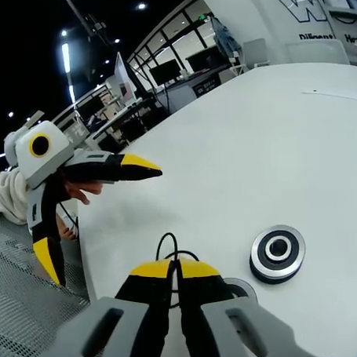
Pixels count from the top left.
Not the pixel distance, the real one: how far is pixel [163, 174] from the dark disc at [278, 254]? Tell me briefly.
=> ~223 mm
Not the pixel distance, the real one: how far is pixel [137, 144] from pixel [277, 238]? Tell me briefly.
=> ~486 mm
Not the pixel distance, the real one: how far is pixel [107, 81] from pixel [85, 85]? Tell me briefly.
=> ~709 mm
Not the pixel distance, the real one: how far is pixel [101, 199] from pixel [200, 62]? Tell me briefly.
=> ~3415 mm
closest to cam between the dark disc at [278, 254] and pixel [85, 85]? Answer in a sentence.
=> The dark disc at [278, 254] is nearer.
